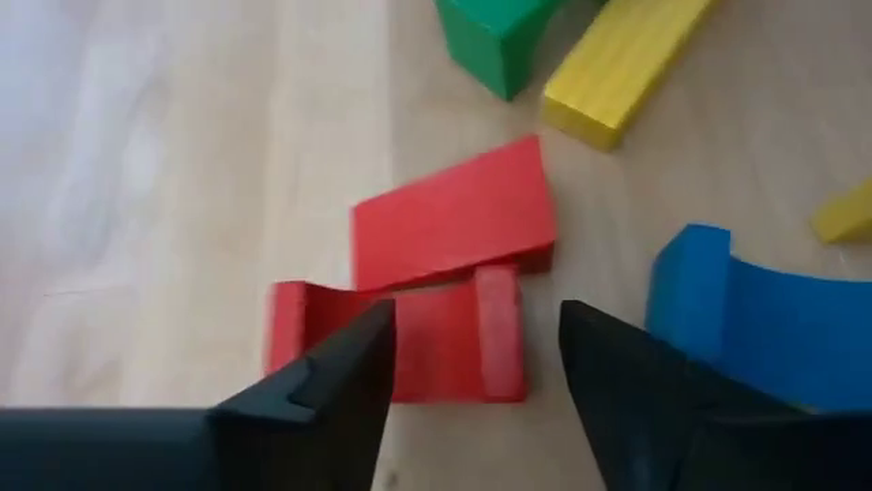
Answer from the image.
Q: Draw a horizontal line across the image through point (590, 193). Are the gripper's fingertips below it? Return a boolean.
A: True.
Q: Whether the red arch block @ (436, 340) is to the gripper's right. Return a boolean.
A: false
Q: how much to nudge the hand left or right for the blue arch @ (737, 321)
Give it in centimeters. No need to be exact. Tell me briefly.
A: Measured sideways from the fingers, the position of the blue arch @ (737, 321) is 6 cm right.
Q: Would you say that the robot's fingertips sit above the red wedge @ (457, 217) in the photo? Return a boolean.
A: False.
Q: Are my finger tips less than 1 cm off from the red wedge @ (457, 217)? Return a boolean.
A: false
